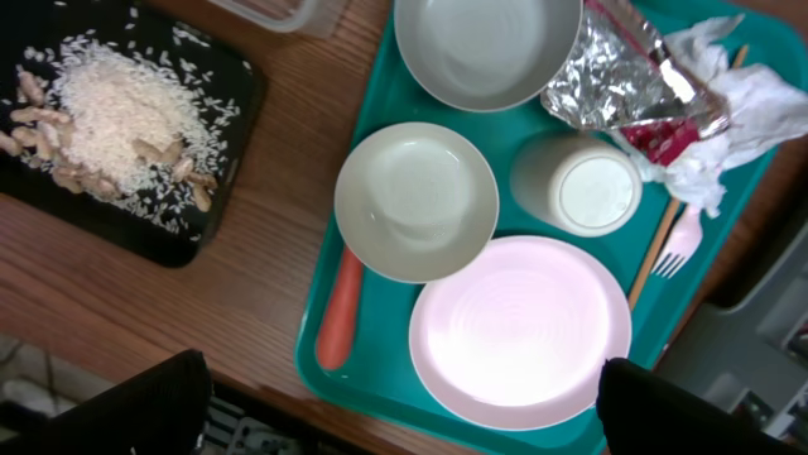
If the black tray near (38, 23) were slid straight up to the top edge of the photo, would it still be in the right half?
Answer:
no
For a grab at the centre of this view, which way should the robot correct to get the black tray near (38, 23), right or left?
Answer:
left
